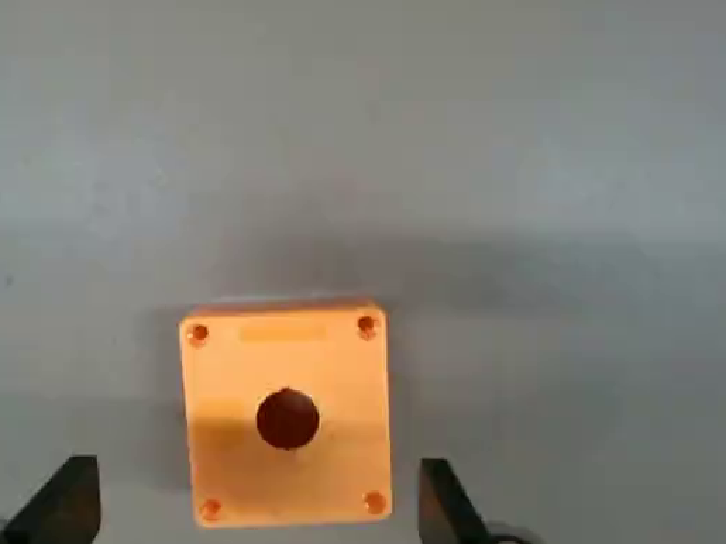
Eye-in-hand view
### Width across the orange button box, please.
71 millimeters

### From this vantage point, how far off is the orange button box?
Estimated at 203 millimeters.

